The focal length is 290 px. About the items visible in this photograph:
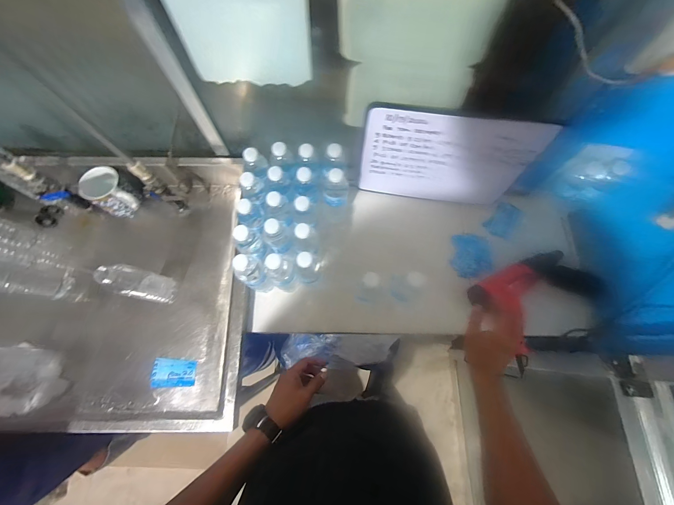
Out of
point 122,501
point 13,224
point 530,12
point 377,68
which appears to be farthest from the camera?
point 122,501

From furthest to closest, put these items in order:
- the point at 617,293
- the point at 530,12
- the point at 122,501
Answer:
the point at 122,501 → the point at 617,293 → the point at 530,12

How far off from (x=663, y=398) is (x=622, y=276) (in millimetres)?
245

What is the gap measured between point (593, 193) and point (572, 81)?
0.32 metres

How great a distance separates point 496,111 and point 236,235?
2.216ft

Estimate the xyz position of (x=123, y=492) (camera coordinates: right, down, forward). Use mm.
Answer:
(-986, 1109, 1328)

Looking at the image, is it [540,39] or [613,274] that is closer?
[540,39]

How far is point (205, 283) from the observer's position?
0.73 meters

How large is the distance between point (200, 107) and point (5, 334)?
691 mm

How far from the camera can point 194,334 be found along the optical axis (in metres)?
0.69

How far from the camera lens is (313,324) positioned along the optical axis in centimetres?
69.4

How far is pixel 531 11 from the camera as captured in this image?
558mm

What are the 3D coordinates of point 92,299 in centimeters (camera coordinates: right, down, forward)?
(-63.1, 12.3, 74.1)

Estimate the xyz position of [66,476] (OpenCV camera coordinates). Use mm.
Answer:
(-740, 614, 787)

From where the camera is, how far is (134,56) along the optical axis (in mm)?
850

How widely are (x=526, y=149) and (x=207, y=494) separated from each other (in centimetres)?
84.2

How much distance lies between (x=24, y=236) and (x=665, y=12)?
1.33m

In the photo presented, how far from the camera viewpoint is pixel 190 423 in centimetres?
62.9

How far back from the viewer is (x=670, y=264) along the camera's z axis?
564mm

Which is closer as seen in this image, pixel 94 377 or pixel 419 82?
pixel 419 82

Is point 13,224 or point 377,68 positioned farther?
point 13,224

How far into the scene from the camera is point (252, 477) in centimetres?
56.9

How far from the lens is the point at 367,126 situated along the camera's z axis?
61.9 centimetres
